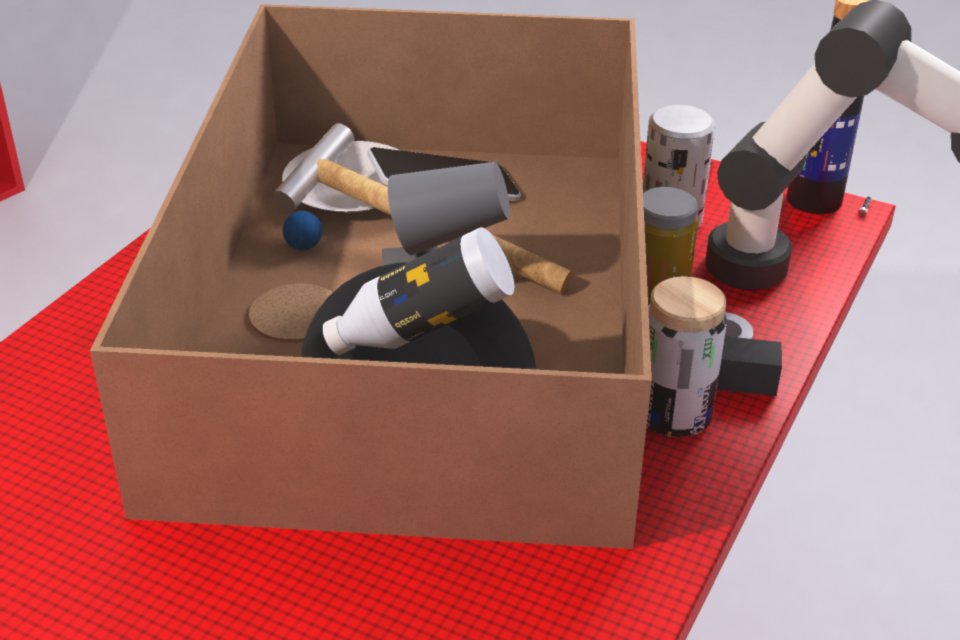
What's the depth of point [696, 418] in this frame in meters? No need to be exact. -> 1.1
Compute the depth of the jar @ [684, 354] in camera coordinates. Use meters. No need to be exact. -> 1.1
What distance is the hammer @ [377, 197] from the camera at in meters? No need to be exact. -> 1.3
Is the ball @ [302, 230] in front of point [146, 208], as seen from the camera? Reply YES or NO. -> YES.
